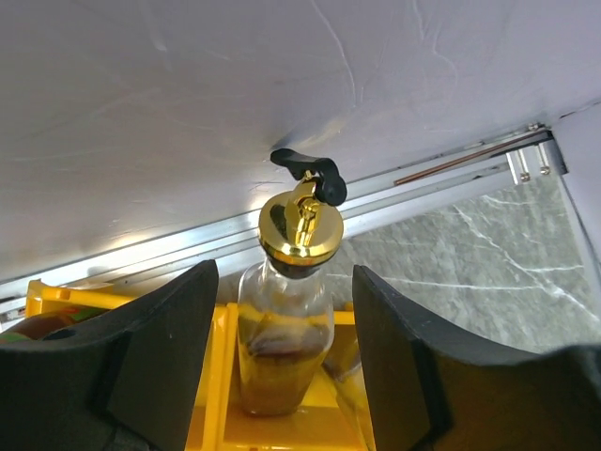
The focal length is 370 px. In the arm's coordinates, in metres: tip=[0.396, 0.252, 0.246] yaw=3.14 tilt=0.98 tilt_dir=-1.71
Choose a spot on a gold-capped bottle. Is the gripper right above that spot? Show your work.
Gold-capped bottle: at (299, 223)
Going straight down, the gripper lands at: (284, 271)
Error right in the picture ≈ 0.004 m
Error up in the picture ≈ 0.019 m
Picture right, in the arm's axes = (cos(yaw), sin(yaw)) = (cos(3.14), sin(3.14)) = (-1.000, 0.002)
Picture up, in the arm's axes = (-sin(yaw), cos(yaw)) = (-0.002, -1.000)
Move = error right * picture right + error up * picture up = 0.004 * (-1.000, 0.002) + 0.019 * (-0.002, -1.000) = (-0.004, -0.019) m
Goal = tip + move = (0.396, 0.252) + (-0.004, -0.019) = (0.392, 0.233) m
Length of the move = sqrt((-0.004)^2 + (-0.019)^2) = 0.019 m
Lined up (within 0.02 m)? 0.019 < 0.02, so yes
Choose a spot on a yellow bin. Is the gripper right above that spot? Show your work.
Yellow bin: at (220, 427)
Going straight down, the gripper lands at: (284, 271)
Error right in the picture ≈ -0.026 m
Error up in the picture ≈ -0.126 m
Picture right, in the arm's axes = (cos(yaw), sin(yaw)) = (cos(3.14), sin(3.14)) = (-1.000, 0.002)
Picture up, in the arm's axes = (-sin(yaw), cos(yaw)) = (-0.002, -1.000)
Move = error right * picture right + error up * picture up = -0.026 * (-1.000, 0.002) + (-0.126) * (-0.002, -1.000) = (0.026, 0.126) m
Goal = tip + move = (0.396, 0.252) + (0.026, 0.126) = (0.422, 0.378) m
Length of the move = sqrt(0.026^2 + 0.126^2) = 0.129 m
Lined up (within 0.02 m)? 0.129 >= 0.02, so no
